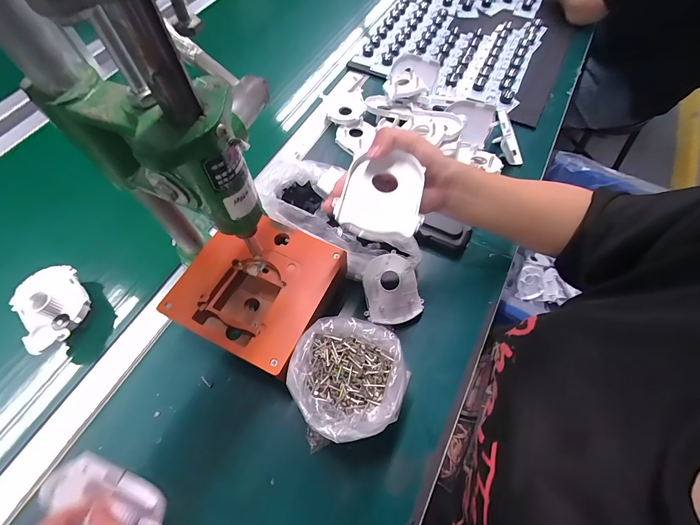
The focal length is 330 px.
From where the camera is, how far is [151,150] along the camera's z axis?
0.610ft

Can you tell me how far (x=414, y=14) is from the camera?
0.67 m

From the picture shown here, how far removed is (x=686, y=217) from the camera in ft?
0.79

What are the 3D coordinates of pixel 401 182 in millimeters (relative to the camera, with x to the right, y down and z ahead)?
(45, -70, 292)

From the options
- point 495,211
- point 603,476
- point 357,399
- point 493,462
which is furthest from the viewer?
point 495,211

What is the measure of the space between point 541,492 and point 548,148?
50.0cm

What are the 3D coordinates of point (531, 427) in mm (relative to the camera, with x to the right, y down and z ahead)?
(129, 117, 236)

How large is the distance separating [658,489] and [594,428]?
0.04 metres

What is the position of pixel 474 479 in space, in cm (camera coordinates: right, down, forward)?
(9.2, 16.1, 24.6)

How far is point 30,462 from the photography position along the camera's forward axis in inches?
13.65

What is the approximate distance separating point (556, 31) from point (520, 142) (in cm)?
33.8

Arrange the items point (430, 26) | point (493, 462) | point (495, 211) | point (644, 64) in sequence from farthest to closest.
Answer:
point (644, 64), point (430, 26), point (495, 211), point (493, 462)

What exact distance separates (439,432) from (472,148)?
39.5cm

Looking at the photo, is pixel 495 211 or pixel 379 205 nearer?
pixel 379 205

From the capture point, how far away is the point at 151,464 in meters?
0.34

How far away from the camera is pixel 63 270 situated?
409mm

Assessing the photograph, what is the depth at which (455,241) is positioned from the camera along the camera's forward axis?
442mm

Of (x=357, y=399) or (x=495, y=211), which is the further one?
(x=495, y=211)

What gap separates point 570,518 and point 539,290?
2.243 feet

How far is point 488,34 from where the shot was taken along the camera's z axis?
649 millimetres

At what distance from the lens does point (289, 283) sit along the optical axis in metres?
0.36

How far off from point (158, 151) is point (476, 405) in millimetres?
359

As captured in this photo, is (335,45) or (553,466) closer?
(553,466)
